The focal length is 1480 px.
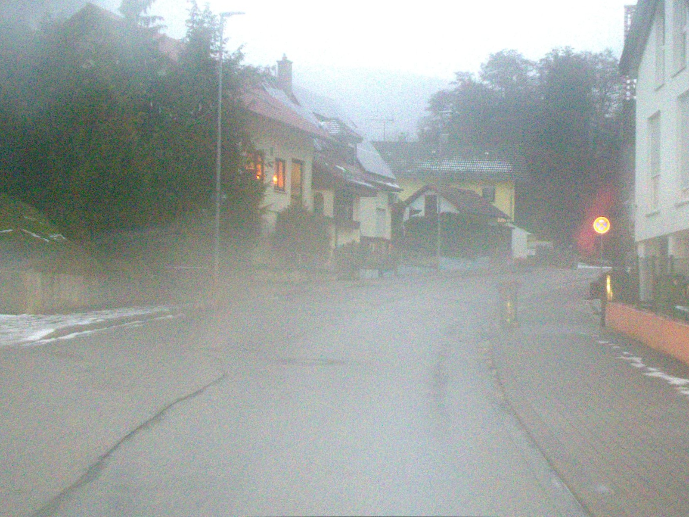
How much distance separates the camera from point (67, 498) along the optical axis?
8.70 m

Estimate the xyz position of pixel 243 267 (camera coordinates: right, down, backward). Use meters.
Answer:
(-3.06, 0.28, -44.65)

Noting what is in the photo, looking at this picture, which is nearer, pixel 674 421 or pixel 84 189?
pixel 674 421

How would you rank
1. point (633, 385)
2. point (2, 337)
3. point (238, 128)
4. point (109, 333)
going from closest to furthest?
point (633, 385)
point (2, 337)
point (109, 333)
point (238, 128)

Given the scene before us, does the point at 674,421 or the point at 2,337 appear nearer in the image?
the point at 674,421

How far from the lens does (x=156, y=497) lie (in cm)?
886

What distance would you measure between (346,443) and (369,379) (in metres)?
5.39

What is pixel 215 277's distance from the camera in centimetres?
4229

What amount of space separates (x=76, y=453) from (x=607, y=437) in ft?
13.2

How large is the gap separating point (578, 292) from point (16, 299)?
1311 inches

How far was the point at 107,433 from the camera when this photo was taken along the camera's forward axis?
1135 centimetres

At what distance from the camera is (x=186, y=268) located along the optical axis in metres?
42.4

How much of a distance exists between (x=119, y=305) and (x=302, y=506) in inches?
913

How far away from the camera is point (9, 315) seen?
2584 centimetres

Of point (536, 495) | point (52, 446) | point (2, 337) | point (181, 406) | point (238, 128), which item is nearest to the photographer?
point (536, 495)

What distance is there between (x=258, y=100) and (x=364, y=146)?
21.7m

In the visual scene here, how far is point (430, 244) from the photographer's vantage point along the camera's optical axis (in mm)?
74505

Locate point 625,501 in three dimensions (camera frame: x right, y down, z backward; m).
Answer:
(1.64, 1.41, -8.62)

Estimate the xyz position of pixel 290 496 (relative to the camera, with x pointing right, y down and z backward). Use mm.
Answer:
(-322, 1419, -8885)

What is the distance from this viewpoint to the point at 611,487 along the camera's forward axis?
917cm

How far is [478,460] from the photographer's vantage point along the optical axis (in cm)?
1059

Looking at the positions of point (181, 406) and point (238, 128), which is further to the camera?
point (238, 128)

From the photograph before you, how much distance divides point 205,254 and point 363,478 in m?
34.7
